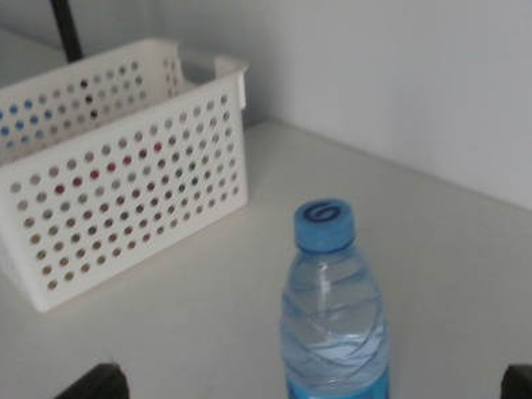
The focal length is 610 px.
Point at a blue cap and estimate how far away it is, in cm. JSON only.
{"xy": [325, 216], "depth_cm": 33.5}
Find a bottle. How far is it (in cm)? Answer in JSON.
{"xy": [333, 314], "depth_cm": 34.0}
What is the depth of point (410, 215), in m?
0.65
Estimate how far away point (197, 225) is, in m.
0.65
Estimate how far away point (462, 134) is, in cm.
61.4
